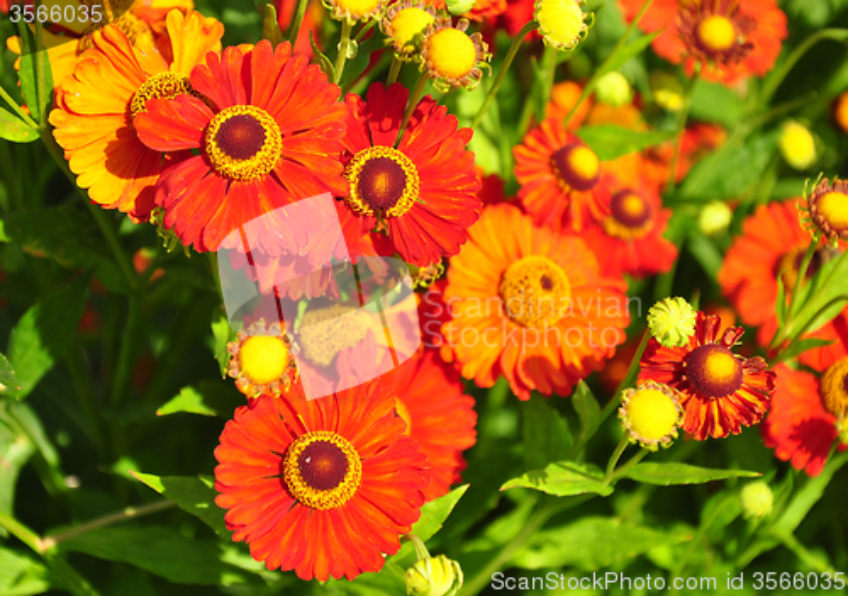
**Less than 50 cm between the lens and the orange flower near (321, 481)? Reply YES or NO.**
YES

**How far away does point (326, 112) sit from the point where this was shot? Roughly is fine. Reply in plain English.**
About 25 cm.

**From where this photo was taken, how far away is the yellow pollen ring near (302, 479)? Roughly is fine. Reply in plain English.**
I'd estimate 27 cm.

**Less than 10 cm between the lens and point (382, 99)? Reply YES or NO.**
NO

